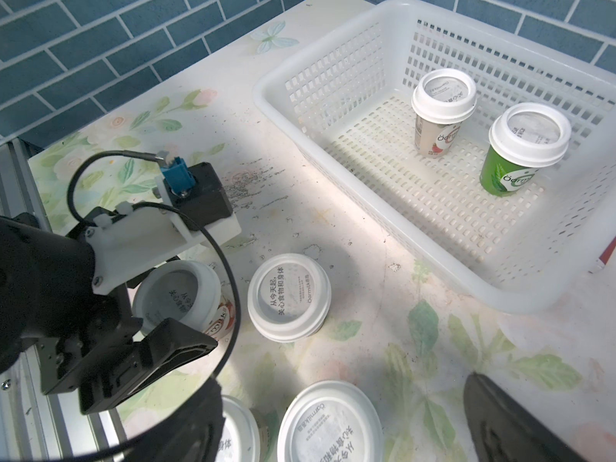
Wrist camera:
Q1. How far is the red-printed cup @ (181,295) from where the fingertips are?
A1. Something like 0.197 m.

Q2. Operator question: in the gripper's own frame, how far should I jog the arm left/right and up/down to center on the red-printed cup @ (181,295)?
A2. Shift 0.142 m left and 0.059 m down.

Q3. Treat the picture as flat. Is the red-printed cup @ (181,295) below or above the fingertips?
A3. The red-printed cup @ (181,295) appears above the fingertips in the picture.

